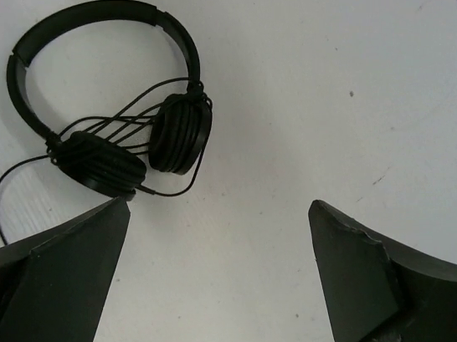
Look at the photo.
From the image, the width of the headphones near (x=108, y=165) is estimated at 144 mm.
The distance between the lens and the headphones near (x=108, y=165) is 252 mm.
